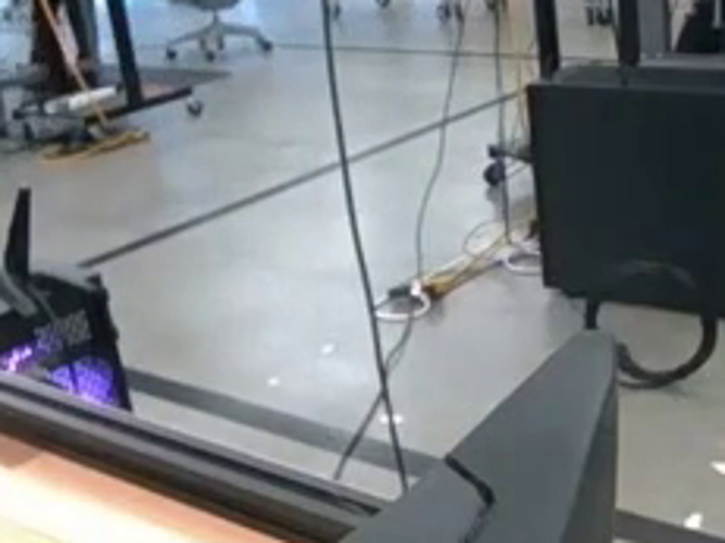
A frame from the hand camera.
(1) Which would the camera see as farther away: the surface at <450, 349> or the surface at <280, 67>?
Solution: The surface at <280, 67>
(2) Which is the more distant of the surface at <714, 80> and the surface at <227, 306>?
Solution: The surface at <227, 306>
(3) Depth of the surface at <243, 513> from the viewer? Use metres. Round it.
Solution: About 0.5 meters
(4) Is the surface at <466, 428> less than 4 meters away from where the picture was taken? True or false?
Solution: True
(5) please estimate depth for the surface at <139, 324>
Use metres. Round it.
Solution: About 2.8 meters
